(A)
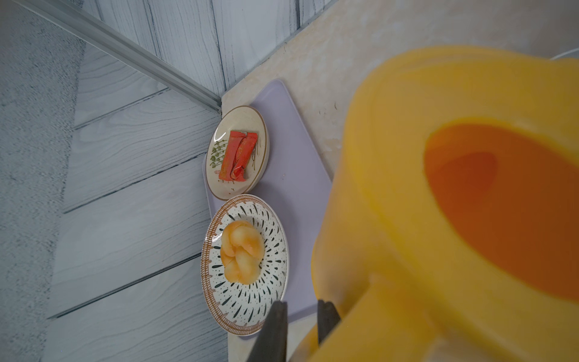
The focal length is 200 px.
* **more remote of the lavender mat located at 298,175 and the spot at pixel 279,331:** The lavender mat located at 298,175.
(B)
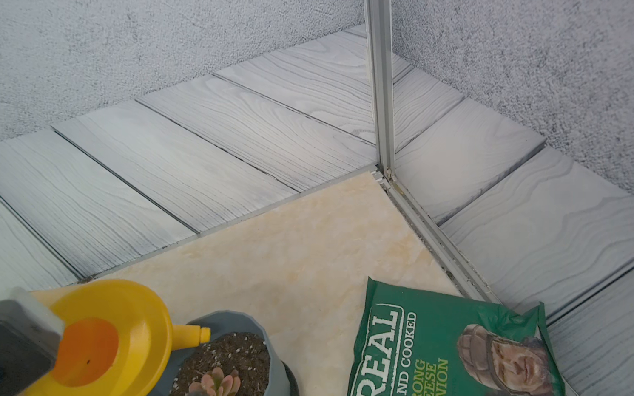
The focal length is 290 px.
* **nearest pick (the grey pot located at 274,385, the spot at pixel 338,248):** The grey pot located at 274,385.
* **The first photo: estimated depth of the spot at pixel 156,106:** 43 centimetres.
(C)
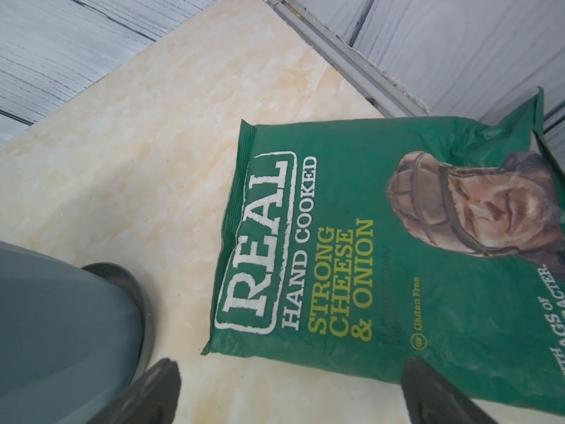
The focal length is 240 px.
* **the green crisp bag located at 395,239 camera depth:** 15 centimetres.
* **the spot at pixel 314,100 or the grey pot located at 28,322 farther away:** The spot at pixel 314,100.
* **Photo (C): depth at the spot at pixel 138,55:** 37 centimetres.
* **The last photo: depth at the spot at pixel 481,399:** 12 centimetres.
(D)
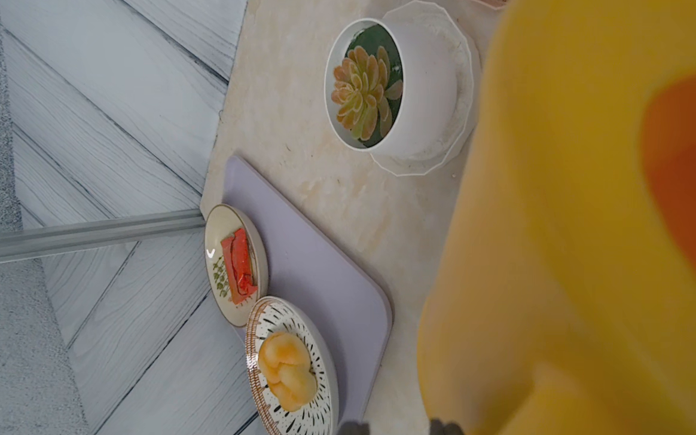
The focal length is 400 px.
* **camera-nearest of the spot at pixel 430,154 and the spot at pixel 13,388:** The spot at pixel 430,154.
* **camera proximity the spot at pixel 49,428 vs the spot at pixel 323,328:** The spot at pixel 323,328.
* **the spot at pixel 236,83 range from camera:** 57 centimetres.
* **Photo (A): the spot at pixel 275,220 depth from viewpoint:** 31 centimetres.
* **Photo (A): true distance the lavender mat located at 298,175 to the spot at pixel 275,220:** 7 centimetres.
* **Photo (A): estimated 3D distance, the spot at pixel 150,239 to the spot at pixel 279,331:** 41 centimetres.
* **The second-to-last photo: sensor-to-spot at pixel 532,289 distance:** 13 centimetres.
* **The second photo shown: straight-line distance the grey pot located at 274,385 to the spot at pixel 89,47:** 49 centimetres.
